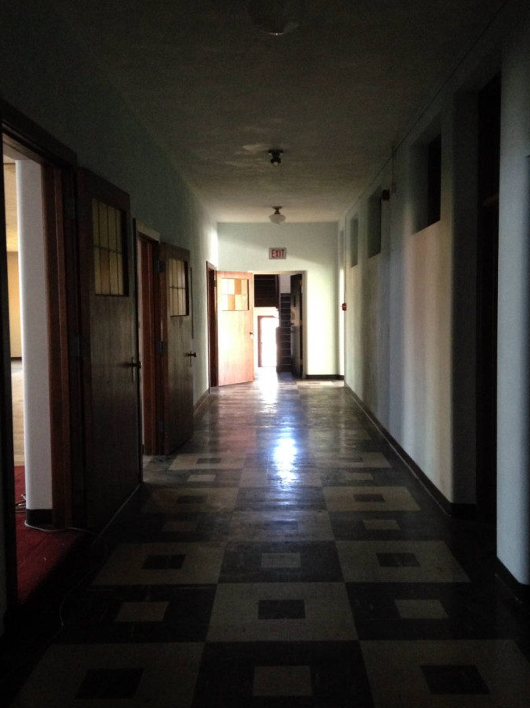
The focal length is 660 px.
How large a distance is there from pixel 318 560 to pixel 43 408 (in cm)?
183

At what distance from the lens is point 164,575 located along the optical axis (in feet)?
11.2

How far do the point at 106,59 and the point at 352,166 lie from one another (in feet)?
12.3

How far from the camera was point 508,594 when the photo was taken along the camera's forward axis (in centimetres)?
313

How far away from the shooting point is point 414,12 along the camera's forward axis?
336cm

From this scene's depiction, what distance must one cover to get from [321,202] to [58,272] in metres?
6.57

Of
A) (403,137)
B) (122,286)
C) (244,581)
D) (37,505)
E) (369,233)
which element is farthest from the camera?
(369,233)

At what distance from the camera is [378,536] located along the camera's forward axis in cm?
391

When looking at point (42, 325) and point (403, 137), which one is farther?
point (403, 137)

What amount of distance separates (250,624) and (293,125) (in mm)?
4081

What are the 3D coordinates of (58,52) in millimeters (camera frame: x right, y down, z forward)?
(-1044, -1525, 3357)

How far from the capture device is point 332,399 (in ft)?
31.8

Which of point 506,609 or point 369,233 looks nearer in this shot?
point 506,609

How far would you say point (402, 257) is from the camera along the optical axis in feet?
18.9

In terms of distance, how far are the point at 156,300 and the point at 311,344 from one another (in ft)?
20.9

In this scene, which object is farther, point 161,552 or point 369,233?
point 369,233

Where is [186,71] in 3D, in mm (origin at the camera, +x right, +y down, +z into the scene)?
(-500, -1792, 4194)

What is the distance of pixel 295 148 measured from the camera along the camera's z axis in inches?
248

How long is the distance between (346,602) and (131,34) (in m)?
3.14

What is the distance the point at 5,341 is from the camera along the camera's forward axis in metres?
2.65

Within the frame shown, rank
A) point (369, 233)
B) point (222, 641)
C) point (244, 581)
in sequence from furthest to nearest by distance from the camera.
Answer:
point (369, 233)
point (244, 581)
point (222, 641)

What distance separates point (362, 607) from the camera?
300cm

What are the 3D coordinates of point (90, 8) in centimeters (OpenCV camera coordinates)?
(-86, -172, 329)
